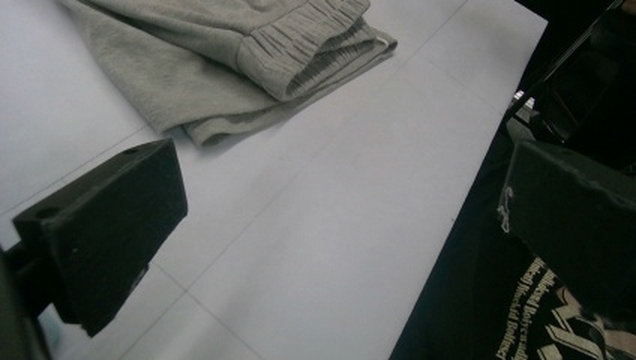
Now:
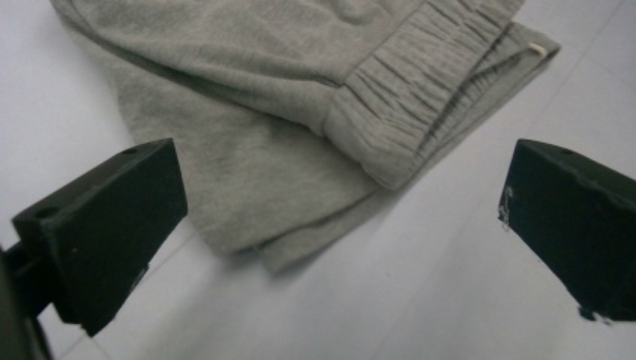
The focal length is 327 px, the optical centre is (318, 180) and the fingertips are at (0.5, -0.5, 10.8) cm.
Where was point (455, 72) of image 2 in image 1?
[320, 35]
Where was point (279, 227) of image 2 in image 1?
[206, 113]
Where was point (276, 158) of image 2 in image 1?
[205, 80]
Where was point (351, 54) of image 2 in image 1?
[256, 22]
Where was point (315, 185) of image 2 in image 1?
[232, 98]
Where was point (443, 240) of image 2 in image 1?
[320, 141]
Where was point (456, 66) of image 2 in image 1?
[321, 33]
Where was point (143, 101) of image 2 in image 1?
[110, 36]
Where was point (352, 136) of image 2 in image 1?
[254, 63]
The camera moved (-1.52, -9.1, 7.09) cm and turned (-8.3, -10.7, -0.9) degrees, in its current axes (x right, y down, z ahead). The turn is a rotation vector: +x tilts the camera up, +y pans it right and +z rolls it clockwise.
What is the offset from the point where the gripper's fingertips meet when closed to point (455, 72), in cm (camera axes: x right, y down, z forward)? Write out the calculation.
In image 1: (320, 35)
Lens distortion: small
With the camera's turn undone = (320, 35) rotated by (8.3, 10.7, 0.9) degrees = (388, -29)
Disparity in y = -29 - 72 = -101 px
Pixels from centre = -29 - 180 = -209 px
Depth = (focal length · move down - pixels from centre · move ahead) / disparity = (327 · (-9.1) - (-209) · 7.09) / (-101) = (-2975.7 - (-1481.81)) / (-101) = -1493.89 / (-101) = 14.8 cm
Right of the camera = (x - centre x) · depth / focal length = (455 - 318) · 14.8 / 327 = 6.2 cm
Down from the camera = (y - centre y) · depth / focal length = (72 - 180) · 14.8 / 327 = -4.9 cm
Offset = (right, down, depth) - fingertips = (6.2, -4.9, 14.8) - (0.5, -0.5, 10.8) = (5.7, -4.4, 4.0) cm
Between the fingers? no
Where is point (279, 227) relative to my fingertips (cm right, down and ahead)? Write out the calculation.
In image 1: (206, 113)
Lens distortion: small
With the camera's turn undone = (206, 113) rotated by (8.3, 10.7, 0.9) degrees = (269, 65)
Disparity in y = 65 - 227 = -162 px
Pixels from centre = 65 - 180 = -115 px
Depth = (focal length · move down - pixels from centre · move ahead) / disparity = (327 · (-9.1) - (-115) · 7.09) / (-162) = (-2975.7 - (-815.35)) / (-162) = -2160.35 / (-162) = 13.3 cm
Right of the camera = (x - centre x) · depth / focal length = (279 - 318) · 13.3 / 327 = -1.6 cm
Down from the camera = (y - centre y) · depth / focal length = (227 - 180) · 13.3 / 327 = 1.9 cm
Offset = (right, down, depth) - fingertips = (-1.6, 1.9, 13.3) - (0.5, -0.5, 10.8) = (-2.1, 2.4, 2.5) cm
Between the fingers? no
